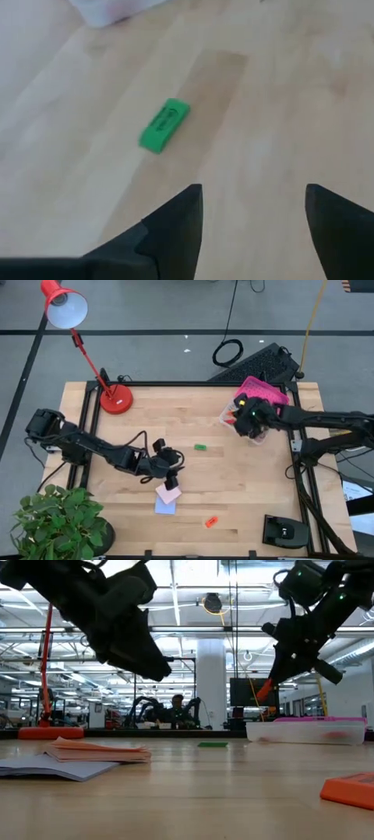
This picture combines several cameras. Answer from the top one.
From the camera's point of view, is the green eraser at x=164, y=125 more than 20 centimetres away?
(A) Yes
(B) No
(A) Yes
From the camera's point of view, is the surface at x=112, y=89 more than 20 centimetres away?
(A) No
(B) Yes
(B) Yes
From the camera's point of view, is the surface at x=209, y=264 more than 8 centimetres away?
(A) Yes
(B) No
(A) Yes
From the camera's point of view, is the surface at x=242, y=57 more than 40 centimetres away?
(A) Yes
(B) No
(B) No
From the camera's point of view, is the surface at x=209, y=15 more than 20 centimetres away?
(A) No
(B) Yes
(B) Yes
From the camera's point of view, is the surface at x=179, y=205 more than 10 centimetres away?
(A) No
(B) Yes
(A) No
